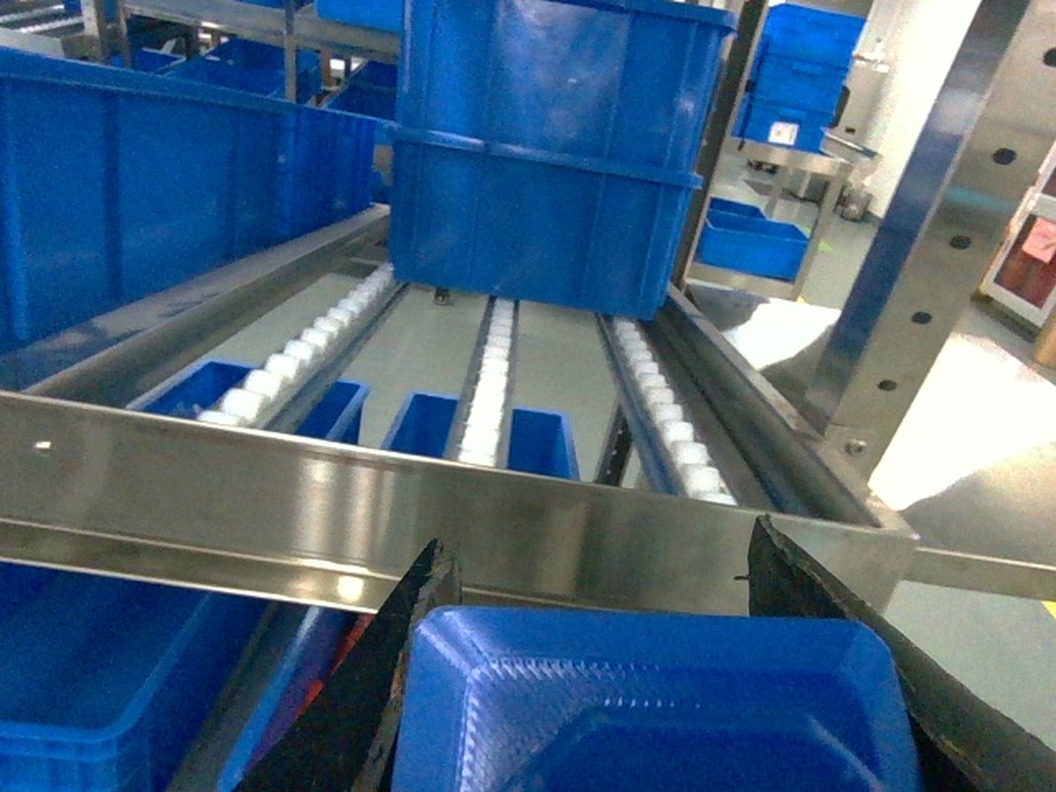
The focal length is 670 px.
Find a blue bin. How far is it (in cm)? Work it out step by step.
Position in the image: (553, 165)
Endpoints: (397, 121), (692, 165)
Apparent size = sqrt((692 - 397)^2 + (165 - 121)^2) = 298 px
Physical size ≈ 31.5 cm
Depth = focal length * physical size / apparent size = 670 * 31.5 / 298 = 70.8 cm
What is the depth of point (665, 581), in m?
0.35
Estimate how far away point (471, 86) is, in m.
0.69
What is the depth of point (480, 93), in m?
0.69
